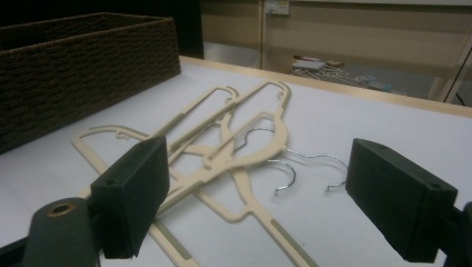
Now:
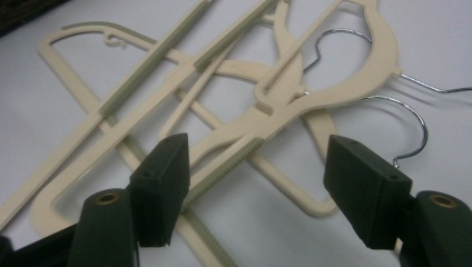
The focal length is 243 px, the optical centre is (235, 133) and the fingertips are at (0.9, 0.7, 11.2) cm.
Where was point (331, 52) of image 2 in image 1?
[253, 140]
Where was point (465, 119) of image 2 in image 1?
[322, 171]
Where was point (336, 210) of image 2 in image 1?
[243, 217]
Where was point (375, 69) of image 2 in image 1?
[273, 146]
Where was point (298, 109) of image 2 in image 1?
[226, 166]
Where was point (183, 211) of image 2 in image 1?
[154, 220]
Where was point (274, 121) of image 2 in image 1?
[211, 173]
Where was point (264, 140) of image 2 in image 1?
[204, 182]
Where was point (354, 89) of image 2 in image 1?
[260, 156]
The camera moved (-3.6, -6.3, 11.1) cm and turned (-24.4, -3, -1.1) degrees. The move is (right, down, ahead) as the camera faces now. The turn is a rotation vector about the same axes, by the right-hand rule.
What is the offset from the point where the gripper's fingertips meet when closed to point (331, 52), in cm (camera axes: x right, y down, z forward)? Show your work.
Same point in image 1: (253, 140)
Lens distortion: small
Corrected for the turn = (253, 140) rotated by (24.4, 3, 1.1) degrees = (269, 31)
Parallax in x = 269 - 331 = -62 px
Pixels from centre = 269 - 235 = 34 px
Depth = (focal length * move right - pixels from centre * move ahead) / parallax = (243 * (-3.6) - 34 * 11.1) / (-62) = (-874.8 - 377.4) / (-62) = -1252.2 / (-62) = 20.2 cm
Right of the camera = (x - centre x) * depth / focal length = (331 - 235) * 20.2 / 243 = 8.0 cm
Down from the camera = (y - centre y) * depth / focal length = (52 - 133) * 20.2 / 243 = -6.7 cm
From the fingertips = (right, down, depth) - fingertips = (8.0, -6.7, 20.2) - (0.9, 0.7, 11.2) = (7.1, -7.4, 9.0) cm
Would the fingertips close on that exact spot? no
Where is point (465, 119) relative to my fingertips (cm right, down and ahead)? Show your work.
Same point in image 1: (322, 171)
Lens distortion: small
Corrected for the turn = (322, 171) rotated by (24.4, 3, 1.1) degrees = (339, 67)
Parallax in x = 339 - 465 = -126 px
Pixels from centre = 339 - 235 = 104 px
Depth = (focal length * move right - pixels from centre * move ahead) / parallax = (243 * (-3.6) - 104 * 11.1) / (-126) = (-874.8 - 1154.4) / (-126) = -2029.2 / (-126) = 16.1 cm
Right of the camera ≈ 15.4 cm
Down from the camera ≈ -0.9 cm
From the fingertips = (right, down, depth) - fingertips = (15.4, -0.9, 16.1) - (0.9, 0.7, 11.2) = (14.5, -1.6, 4.9) cm
Would the fingertips close on that exact spot? no
